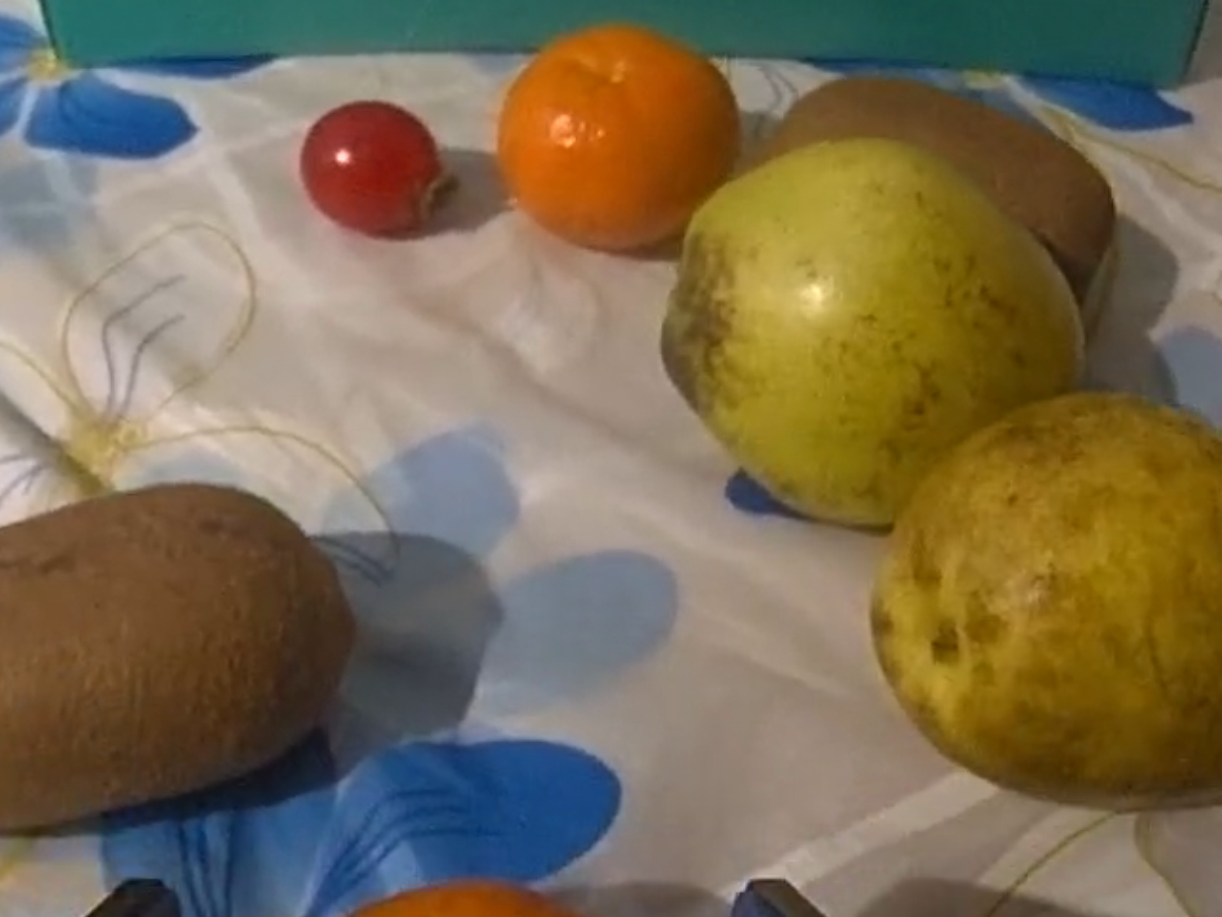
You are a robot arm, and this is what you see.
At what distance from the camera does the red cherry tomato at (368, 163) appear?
approximately 26.6 centimetres
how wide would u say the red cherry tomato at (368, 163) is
approximately 2.9 centimetres
